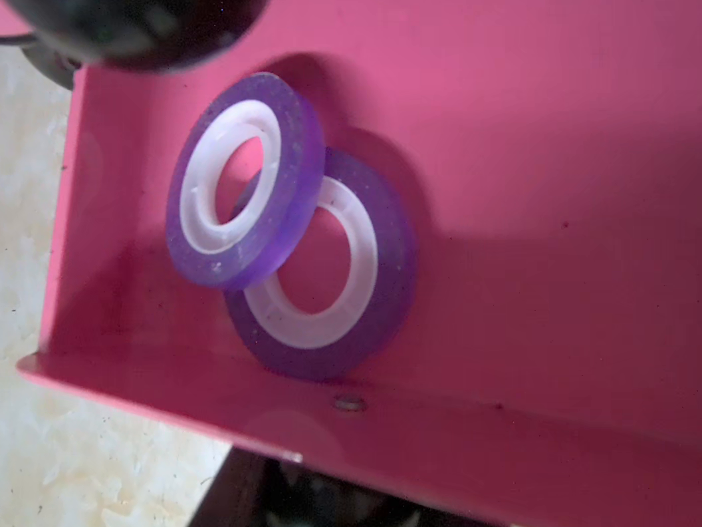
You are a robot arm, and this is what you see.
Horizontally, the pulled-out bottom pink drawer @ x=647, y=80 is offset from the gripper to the right.
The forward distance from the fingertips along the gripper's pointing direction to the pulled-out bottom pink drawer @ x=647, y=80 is 2.1 cm.
